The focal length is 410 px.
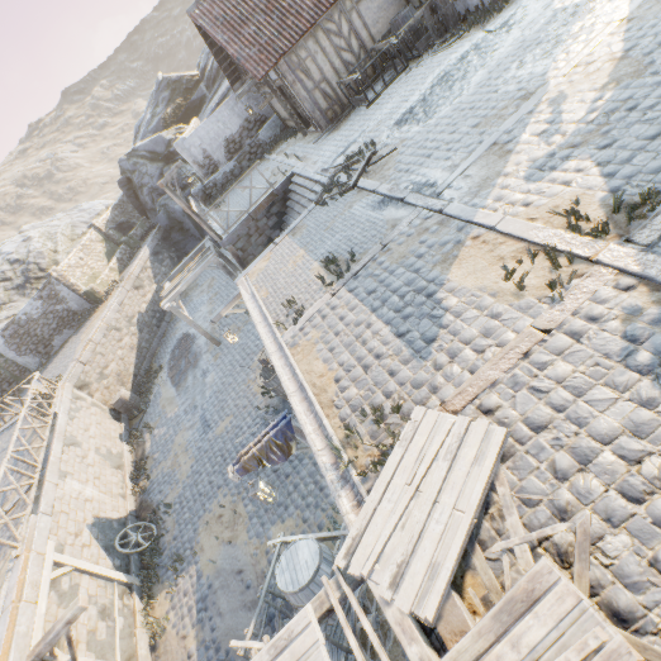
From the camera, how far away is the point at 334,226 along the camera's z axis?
1040 cm

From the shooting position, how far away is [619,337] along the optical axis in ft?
13.8

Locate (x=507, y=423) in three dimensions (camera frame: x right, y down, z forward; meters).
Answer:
(1.89, 1.01, 4.37)

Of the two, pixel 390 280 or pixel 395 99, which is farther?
pixel 395 99

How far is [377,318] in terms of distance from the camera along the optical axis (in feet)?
22.6

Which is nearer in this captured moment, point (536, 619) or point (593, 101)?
point (536, 619)

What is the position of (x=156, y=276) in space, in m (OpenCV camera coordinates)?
(-11.55, -3.51, 26.62)

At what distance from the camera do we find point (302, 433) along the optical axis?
7.38 meters

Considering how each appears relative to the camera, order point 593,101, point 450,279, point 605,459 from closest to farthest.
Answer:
point 605,459 < point 450,279 < point 593,101

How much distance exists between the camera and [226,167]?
21372mm

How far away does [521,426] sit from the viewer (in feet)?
14.0

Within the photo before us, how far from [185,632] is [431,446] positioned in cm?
896

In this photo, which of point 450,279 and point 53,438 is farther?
point 53,438

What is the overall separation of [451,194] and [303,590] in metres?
7.37

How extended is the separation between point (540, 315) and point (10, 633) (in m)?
11.4

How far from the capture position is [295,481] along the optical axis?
10316mm

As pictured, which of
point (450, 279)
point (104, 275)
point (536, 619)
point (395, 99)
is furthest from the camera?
point (104, 275)

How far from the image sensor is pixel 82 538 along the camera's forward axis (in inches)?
446

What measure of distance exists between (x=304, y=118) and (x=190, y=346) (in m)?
12.0

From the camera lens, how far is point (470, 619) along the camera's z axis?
132 inches

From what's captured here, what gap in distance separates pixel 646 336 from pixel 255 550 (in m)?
9.23

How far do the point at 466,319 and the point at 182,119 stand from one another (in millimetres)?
34883

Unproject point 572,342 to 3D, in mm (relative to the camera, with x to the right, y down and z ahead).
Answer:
(2641, 140, 4495)
